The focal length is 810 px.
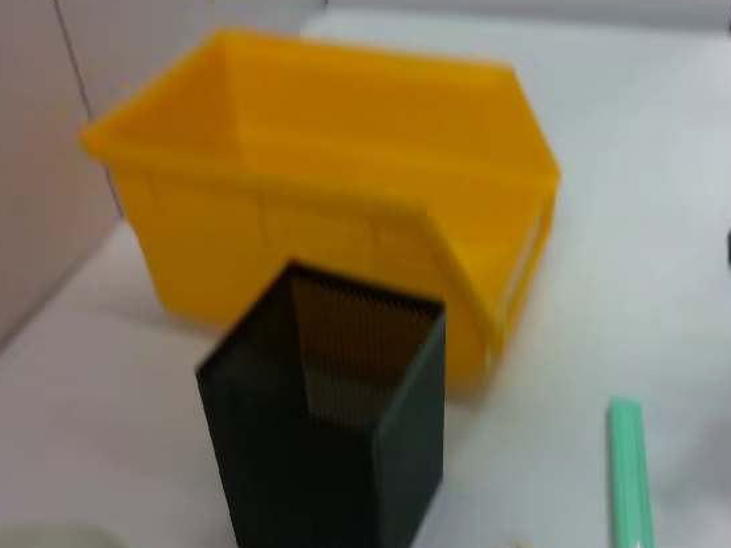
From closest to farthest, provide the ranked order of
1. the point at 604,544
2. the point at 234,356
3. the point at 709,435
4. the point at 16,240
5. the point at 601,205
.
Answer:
the point at 234,356
the point at 604,544
the point at 709,435
the point at 16,240
the point at 601,205

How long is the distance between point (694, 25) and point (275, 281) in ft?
2.051

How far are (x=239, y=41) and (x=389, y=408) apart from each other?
294 mm

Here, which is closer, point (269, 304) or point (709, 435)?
point (269, 304)

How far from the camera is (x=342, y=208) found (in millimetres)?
370

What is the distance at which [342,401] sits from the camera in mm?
375

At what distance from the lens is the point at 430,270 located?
1.214 feet

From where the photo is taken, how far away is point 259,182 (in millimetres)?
379

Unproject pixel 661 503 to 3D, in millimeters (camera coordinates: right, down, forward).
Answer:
(135, 105, 368)

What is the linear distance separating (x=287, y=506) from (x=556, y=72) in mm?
494

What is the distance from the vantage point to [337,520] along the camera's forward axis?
0.309 meters

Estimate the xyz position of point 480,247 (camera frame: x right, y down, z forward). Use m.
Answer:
(0.070, -0.016, 0.487)

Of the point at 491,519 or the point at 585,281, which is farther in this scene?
the point at 585,281

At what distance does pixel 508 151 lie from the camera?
1.519ft

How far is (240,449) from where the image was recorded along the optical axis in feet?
1.006

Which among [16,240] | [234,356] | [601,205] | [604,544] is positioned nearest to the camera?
[234,356]

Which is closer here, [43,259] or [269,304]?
[269,304]

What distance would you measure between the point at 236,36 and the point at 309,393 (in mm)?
231

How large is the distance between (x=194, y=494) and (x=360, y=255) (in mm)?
139

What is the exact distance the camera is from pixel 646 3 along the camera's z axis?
782mm

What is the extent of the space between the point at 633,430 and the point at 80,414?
0.283 m

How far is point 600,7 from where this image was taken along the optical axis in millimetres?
794

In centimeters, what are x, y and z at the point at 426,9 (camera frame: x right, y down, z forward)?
(6.2, -27.0, 83.1)
